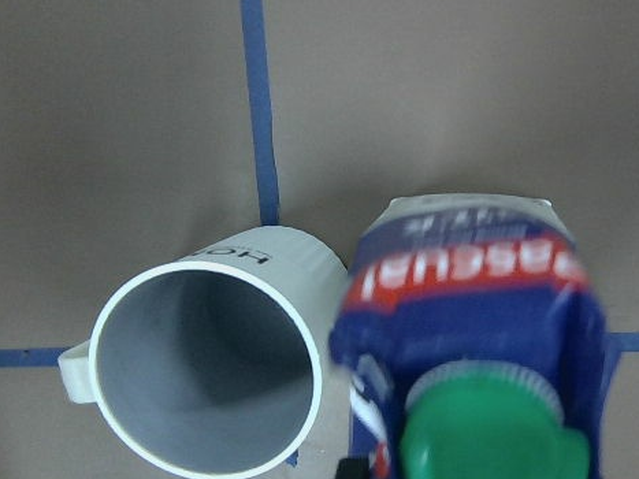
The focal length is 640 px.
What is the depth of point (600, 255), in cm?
30.0
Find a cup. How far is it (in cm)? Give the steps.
Position in the image: (201, 361)
Edge pixels: (136, 452), (315, 238)
Apparent span = √((315 - 136)² + (452 - 238)²) = 279 px
Actual span ≈ 11.7 cm
Depth = focal length × actual span / apparent span = 640 × 11.7 / 279 = 26.8 cm
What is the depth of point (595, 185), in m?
0.293
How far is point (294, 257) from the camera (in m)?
0.264
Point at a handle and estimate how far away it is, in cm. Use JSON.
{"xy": [74, 359], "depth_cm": 24.1}
